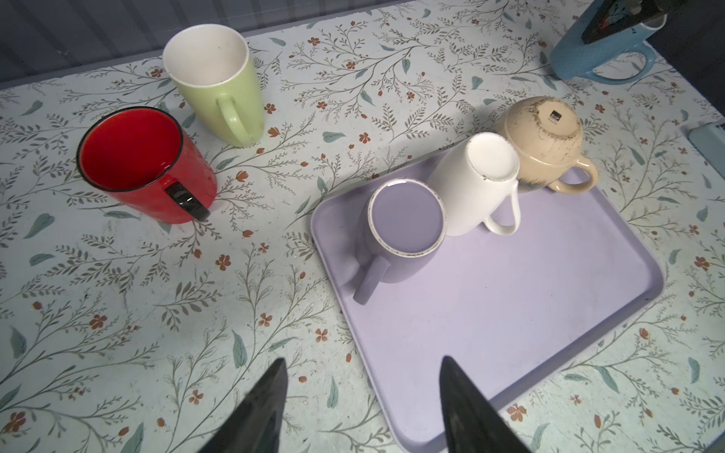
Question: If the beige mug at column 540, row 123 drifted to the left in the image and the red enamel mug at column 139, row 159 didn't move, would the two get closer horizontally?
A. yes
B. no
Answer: A. yes

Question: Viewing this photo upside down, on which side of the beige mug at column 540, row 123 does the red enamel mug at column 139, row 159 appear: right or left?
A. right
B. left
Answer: A. right

